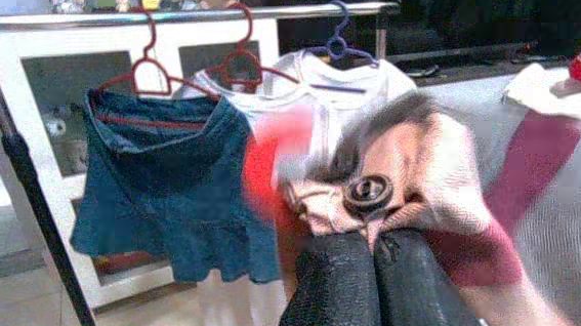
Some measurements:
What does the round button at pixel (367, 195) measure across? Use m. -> I'd estimate 0.011 m.
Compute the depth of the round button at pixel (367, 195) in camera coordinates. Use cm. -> Somewhere near 9.1 cm.
